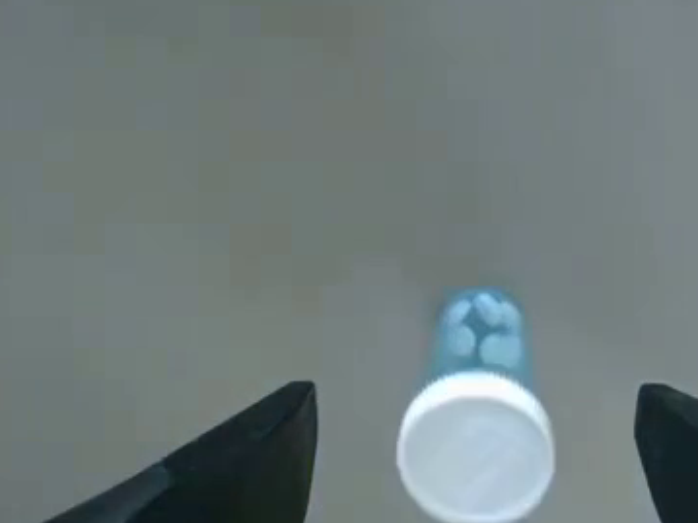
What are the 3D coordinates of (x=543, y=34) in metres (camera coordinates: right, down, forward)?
(0.042, -0.049, 0.136)

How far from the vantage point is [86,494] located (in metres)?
0.190

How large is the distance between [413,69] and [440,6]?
0.046 ft

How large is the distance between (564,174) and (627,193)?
15mm

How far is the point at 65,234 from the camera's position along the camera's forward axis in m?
0.170

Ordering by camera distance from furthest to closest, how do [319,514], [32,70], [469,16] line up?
[319,514] > [32,70] > [469,16]

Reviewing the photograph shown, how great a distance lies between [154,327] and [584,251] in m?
0.112

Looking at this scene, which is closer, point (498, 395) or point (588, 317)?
point (498, 395)

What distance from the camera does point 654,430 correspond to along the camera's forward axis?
9.3 cm

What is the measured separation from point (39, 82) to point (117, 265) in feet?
0.152

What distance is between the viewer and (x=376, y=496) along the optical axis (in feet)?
0.579

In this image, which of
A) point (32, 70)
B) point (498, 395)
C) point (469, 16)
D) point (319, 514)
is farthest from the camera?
point (319, 514)

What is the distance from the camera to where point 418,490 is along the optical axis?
0.101m

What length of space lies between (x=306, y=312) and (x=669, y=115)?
98mm

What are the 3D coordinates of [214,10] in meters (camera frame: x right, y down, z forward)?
(-0.029, -0.056, 0.148)

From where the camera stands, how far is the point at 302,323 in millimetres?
165

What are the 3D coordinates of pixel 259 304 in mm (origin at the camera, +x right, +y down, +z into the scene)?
(-22, 11, 166)

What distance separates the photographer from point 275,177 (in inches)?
6.13

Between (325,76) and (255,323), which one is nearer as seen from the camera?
(325,76)

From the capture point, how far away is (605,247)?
5.71 inches

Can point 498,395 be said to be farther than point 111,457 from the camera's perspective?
No

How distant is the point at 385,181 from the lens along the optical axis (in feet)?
0.495
